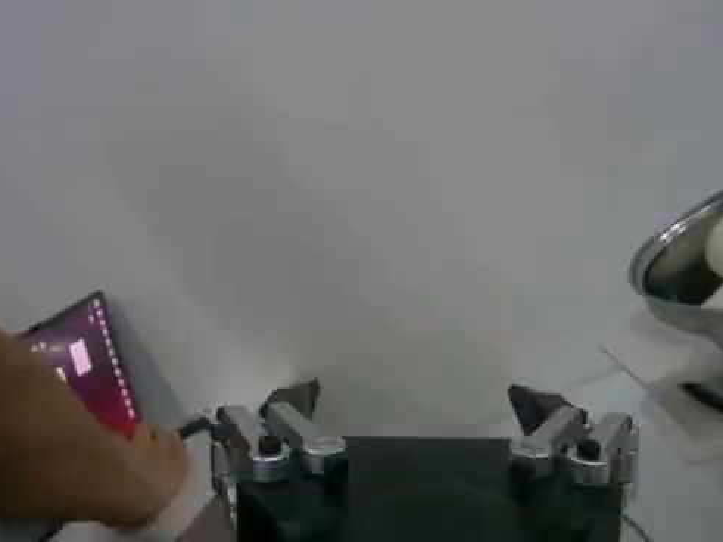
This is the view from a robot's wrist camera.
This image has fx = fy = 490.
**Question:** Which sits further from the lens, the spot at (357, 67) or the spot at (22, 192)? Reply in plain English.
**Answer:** Of the spot at (22, 192) and the spot at (357, 67), the more distant from the viewpoint is the spot at (22, 192).

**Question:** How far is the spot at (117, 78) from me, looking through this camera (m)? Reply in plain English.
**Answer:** The camera is separated from the spot at (117, 78) by 0.77 metres.

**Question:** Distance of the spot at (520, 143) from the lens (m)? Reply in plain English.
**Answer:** From where the picture was taken, the spot at (520, 143) is about 0.63 metres away.

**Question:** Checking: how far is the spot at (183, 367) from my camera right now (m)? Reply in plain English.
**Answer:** Measured from the camera, the spot at (183, 367) is 0.83 metres away.

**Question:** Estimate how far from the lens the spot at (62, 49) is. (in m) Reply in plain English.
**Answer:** From the lens, the spot at (62, 49) is about 0.78 metres away.

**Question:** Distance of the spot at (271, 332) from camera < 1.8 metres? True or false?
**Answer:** True

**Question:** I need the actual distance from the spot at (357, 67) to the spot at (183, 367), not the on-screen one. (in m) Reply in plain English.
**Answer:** The direct distance between the spot at (357, 67) and the spot at (183, 367) works out to 0.55 metres.

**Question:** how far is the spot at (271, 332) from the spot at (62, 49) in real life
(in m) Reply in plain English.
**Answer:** As the crow flies, the spot at (62, 49) to the spot at (271, 332) is 0.54 metres.

